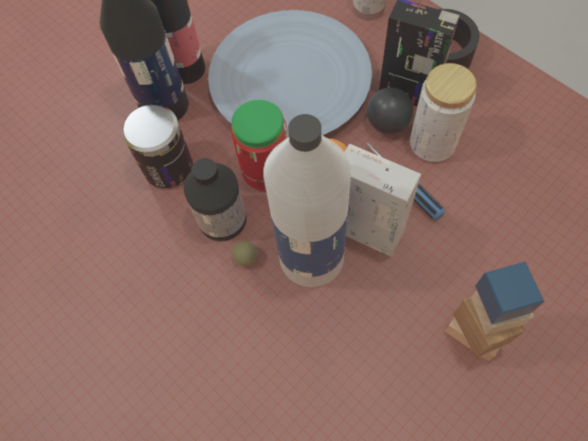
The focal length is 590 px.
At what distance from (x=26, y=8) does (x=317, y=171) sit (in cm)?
75.1

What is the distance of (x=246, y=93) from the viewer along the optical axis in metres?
0.920

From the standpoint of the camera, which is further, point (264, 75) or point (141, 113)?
point (264, 75)

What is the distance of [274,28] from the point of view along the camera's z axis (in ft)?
3.150

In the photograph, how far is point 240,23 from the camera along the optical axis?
3.236ft

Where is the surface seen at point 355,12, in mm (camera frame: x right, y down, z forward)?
(101, -345, 979)

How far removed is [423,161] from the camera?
0.859m

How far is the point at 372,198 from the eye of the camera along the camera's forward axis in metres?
0.682

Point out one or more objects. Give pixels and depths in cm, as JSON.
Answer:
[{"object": "ball", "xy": [244, 253], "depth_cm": 77.6}, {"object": "box", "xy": [415, 46], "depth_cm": 79.0}, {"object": "plate", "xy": [292, 67], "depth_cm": 93.7}]

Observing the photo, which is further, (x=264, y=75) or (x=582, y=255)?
(x=264, y=75)

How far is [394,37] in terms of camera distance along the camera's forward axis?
0.791m

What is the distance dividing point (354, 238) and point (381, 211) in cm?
11.7

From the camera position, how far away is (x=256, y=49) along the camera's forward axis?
0.952m

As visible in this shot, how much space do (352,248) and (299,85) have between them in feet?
0.928

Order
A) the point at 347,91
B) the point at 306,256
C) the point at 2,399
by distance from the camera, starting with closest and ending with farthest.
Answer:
the point at 306,256 → the point at 2,399 → the point at 347,91

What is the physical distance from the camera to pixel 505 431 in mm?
699

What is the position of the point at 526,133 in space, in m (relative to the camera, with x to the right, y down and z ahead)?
(0.344, -0.128, 0.870)

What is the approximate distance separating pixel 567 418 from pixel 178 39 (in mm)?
714
